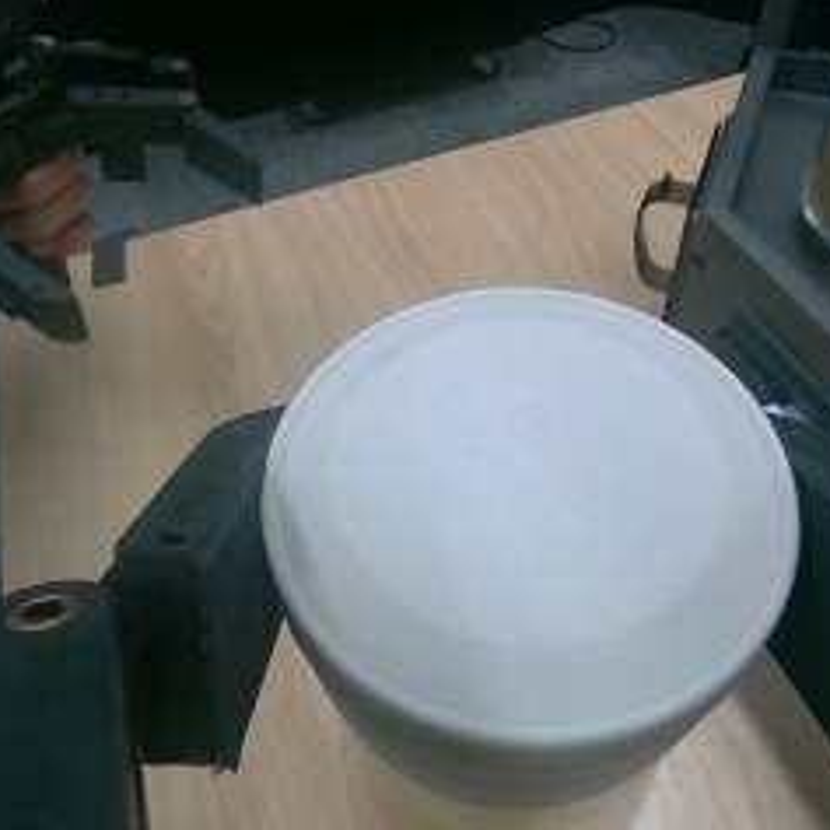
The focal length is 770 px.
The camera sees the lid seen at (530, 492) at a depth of 3.3 in.
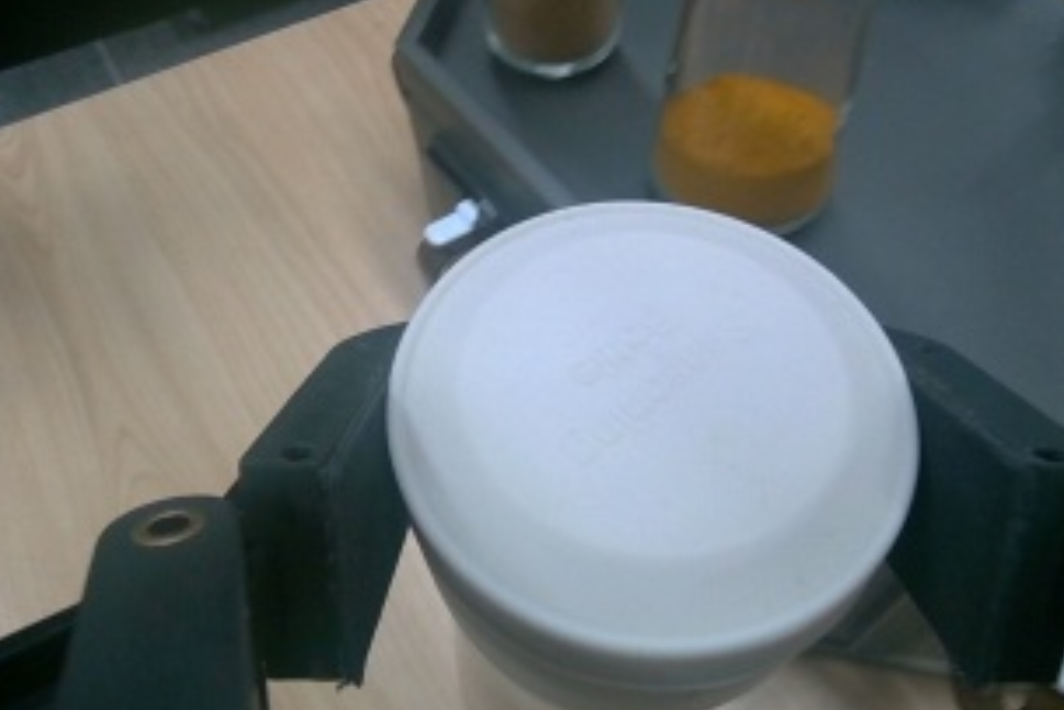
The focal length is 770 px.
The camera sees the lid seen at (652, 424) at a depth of 3.4 in.
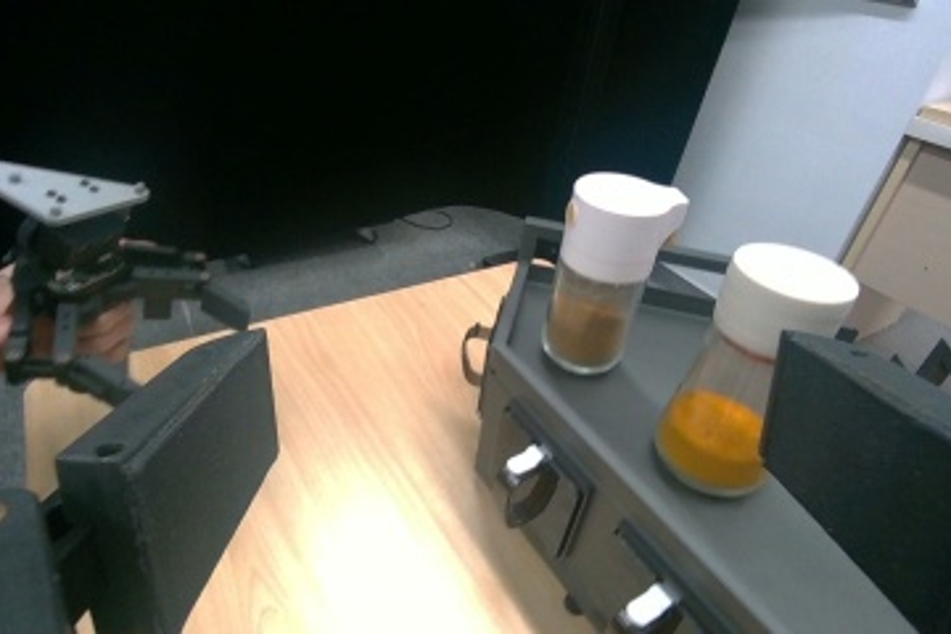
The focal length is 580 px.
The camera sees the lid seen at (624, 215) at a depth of 12.9 in.
